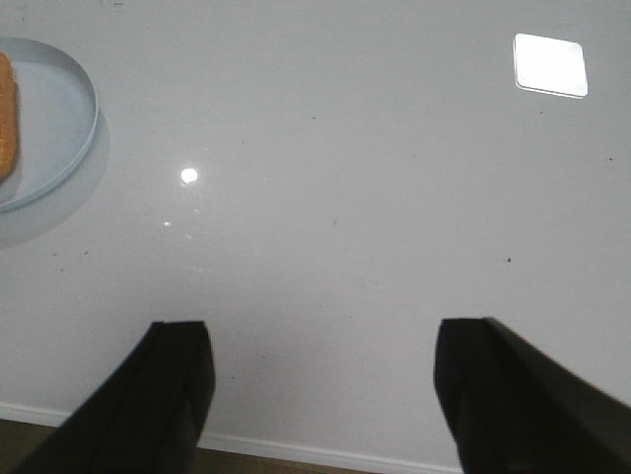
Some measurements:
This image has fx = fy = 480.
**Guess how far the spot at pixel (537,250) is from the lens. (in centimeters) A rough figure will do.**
41

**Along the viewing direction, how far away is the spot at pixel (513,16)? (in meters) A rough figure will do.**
0.55

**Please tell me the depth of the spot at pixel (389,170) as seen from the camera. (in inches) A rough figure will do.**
17

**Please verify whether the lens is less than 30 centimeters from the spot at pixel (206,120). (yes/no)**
no

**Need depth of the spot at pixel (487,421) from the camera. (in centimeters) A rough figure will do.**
8

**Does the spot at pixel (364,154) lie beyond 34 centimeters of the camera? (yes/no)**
yes

